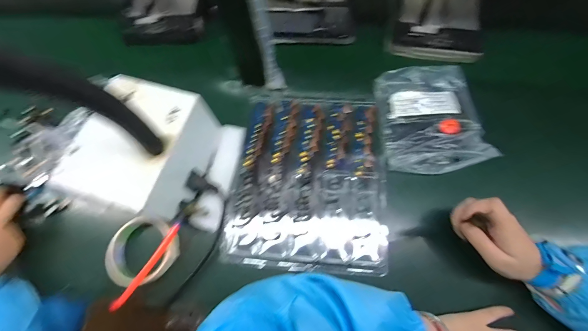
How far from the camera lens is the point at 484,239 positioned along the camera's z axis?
284mm

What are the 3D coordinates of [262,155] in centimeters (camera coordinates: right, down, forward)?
(-4.9, -1.6, 39.2)

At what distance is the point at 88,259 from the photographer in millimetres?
459

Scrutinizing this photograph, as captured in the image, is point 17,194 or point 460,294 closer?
point 460,294

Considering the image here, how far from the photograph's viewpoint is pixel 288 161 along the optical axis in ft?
1.271

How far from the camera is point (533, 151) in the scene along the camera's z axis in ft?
2.542

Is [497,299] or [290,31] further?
[290,31]

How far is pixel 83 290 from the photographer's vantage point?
1.470ft

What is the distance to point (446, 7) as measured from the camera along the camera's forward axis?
1.523ft

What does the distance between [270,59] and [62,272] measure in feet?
1.616

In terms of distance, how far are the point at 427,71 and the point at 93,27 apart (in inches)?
25.61

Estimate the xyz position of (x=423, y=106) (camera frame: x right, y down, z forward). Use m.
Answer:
(0.200, -0.091, 0.397)

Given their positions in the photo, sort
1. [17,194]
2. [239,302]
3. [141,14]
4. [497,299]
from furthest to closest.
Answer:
[141,14] > [17,194] > [497,299] > [239,302]

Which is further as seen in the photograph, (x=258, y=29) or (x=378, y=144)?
(x=378, y=144)

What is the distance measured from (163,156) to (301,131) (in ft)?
0.656

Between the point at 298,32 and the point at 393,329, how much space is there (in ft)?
1.520

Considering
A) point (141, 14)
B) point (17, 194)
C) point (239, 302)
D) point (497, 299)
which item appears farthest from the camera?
point (141, 14)

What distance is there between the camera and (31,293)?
351 mm

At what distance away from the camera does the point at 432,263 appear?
355 mm

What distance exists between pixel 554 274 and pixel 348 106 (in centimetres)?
31.9

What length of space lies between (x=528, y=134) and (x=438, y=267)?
649 mm

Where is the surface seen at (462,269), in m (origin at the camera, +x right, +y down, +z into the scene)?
(0.223, 0.137, 0.339)

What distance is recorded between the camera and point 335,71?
0.545 meters
